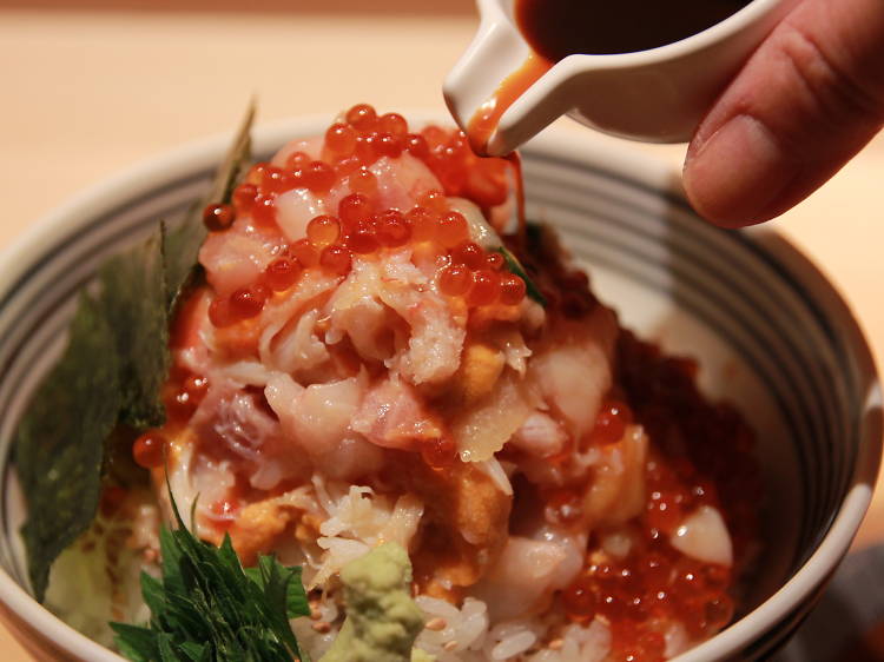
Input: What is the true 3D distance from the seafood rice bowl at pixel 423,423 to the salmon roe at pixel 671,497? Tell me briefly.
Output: roughly 5.7 cm
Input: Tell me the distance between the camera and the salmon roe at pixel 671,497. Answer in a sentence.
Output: The salmon roe at pixel 671,497 sits about 27.9 cm away.
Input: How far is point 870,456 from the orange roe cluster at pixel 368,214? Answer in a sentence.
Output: The distance is about 9.4 cm.
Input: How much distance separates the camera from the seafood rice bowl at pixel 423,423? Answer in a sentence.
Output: The camera is 24.7 cm from the seafood rice bowl at pixel 423,423.
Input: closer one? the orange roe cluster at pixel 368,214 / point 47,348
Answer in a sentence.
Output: The orange roe cluster at pixel 368,214 is the nearer one.
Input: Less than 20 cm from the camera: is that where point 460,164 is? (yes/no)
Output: No
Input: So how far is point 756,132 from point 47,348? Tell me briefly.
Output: Roughly 14.7 cm in a straight line.
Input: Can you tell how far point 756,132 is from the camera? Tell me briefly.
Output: Roughly 22.7 cm.
